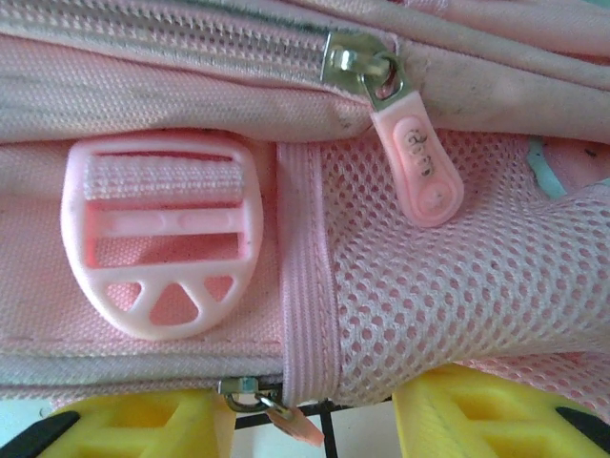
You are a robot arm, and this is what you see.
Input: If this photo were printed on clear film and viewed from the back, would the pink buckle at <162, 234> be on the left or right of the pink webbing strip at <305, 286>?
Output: right
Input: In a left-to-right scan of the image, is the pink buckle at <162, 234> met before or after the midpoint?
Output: before
